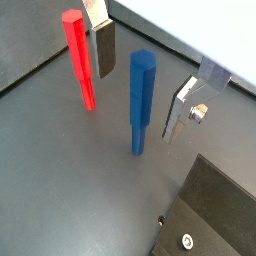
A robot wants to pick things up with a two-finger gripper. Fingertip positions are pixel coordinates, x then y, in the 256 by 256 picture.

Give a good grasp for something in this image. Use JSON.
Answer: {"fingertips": [[118, 94], [163, 99]]}

